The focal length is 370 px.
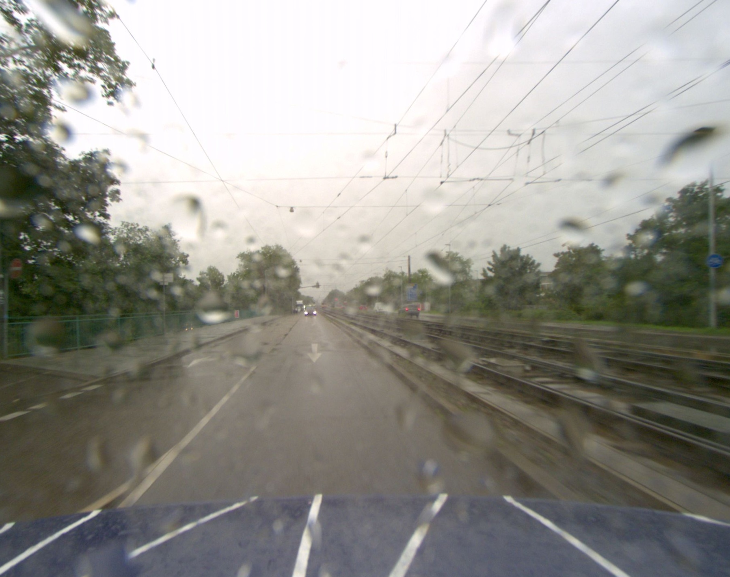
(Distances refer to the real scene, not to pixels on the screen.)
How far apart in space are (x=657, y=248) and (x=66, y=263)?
35383mm

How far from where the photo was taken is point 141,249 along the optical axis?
763 inches

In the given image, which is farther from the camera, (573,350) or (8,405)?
(573,350)

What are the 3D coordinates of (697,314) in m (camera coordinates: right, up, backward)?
(19.57, -1.71, -24.97)

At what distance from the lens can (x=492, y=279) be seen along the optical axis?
3584 cm

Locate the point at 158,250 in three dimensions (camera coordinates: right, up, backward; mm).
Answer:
(-11877, 2138, -19836)

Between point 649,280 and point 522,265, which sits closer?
point 649,280

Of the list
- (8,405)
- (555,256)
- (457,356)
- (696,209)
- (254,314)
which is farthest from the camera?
(555,256)

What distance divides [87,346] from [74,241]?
15.6 ft

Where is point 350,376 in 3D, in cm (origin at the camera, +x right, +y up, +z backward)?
(-41, -209, -869)

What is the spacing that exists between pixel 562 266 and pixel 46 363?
151 feet

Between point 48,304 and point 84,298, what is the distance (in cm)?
465

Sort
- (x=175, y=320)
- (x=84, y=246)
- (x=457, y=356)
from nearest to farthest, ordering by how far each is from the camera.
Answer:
(x=457, y=356), (x=84, y=246), (x=175, y=320)

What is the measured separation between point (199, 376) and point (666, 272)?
2933 centimetres

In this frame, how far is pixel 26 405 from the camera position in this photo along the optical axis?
251 inches

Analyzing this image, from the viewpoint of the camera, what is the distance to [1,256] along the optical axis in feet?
36.3

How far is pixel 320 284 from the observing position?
2950 inches

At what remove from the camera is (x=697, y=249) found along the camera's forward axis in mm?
25604

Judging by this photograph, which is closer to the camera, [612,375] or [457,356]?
[612,375]

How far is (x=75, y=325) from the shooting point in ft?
44.2

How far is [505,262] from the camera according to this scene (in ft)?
112

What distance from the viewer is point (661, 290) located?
26154mm

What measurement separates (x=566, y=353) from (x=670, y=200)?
24578 millimetres
